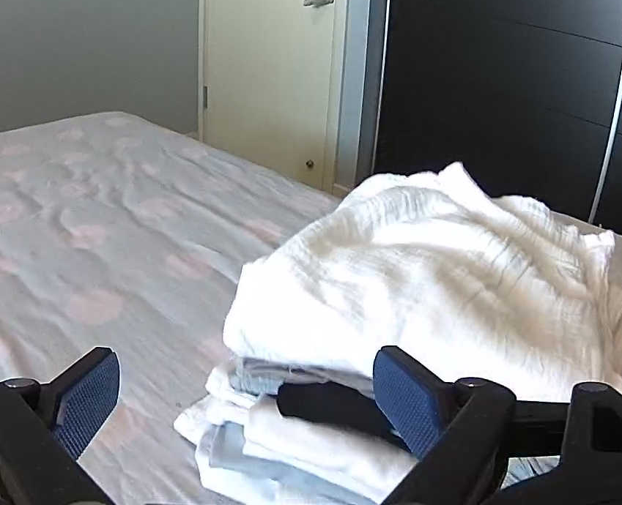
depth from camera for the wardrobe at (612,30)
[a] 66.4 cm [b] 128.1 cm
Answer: b
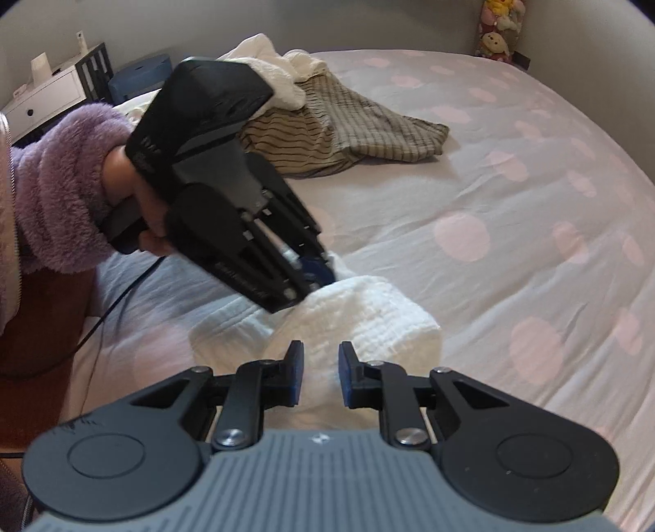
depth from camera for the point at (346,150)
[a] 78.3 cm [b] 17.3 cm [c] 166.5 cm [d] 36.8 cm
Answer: d
